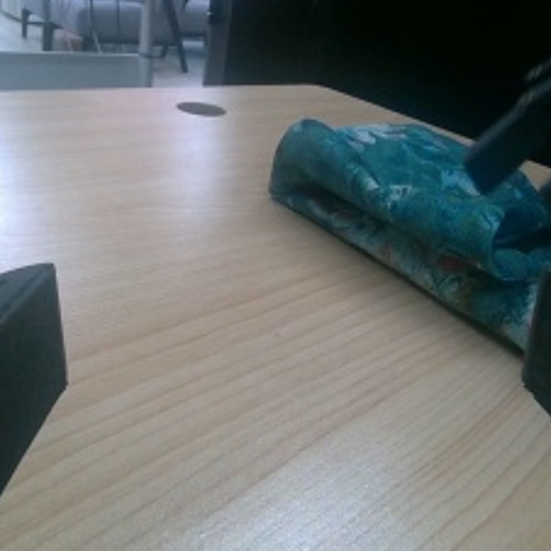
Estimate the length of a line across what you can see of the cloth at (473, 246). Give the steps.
True size ≈ 6.5 cm
Opposite edges: (446, 306), (501, 186)
Size in the image = √((501 − 446)² + (306 − 186)²) = 132 px
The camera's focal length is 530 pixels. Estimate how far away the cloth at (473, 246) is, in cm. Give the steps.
Depth = focal length × true size / size in the image = 530 × 6.5 / 132 = 26.1 cm
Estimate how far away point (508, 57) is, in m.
0.756
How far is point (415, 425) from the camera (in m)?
0.181
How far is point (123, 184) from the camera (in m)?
0.329
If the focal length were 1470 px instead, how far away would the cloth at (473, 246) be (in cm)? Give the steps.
Depth = focal length × true size / size in the image = 1470 × 6.5 / 132 = 72.4 cm
